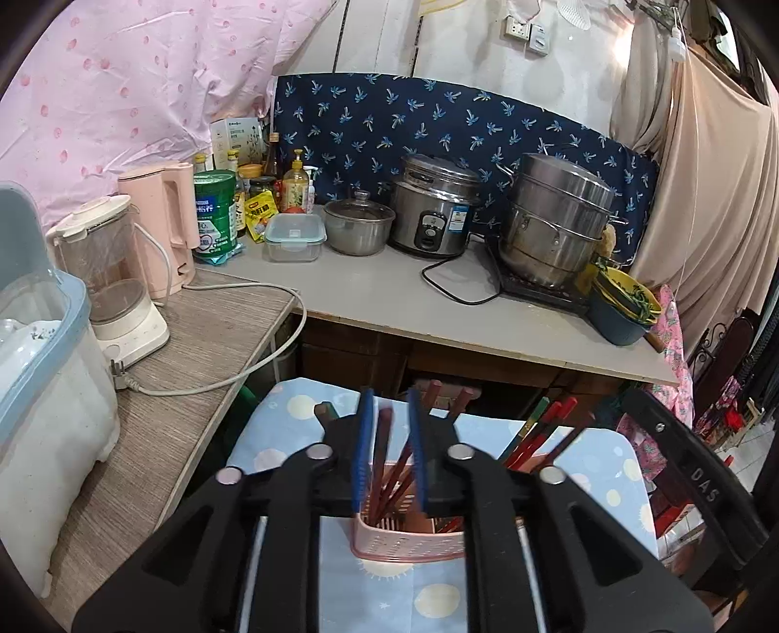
* **rice cooker pixel:** column 434, row 214
* **small lidded pot pixel:** column 358, row 227
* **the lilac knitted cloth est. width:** Not in this picture
